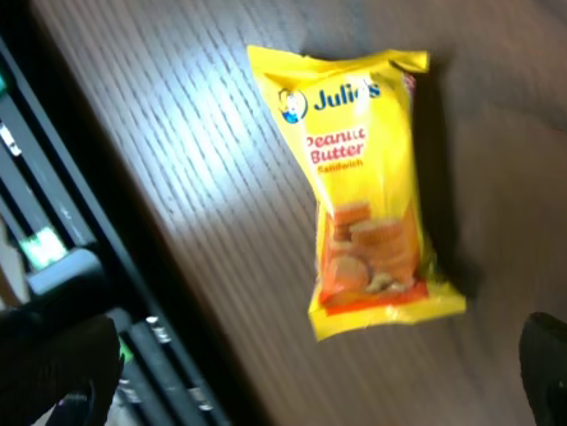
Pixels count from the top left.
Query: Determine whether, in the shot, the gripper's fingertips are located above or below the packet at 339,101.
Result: Below.
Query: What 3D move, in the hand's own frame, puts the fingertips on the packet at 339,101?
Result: Right 0.3in, up 1.6in, forward 2.9in.
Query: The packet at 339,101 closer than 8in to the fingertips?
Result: Yes.
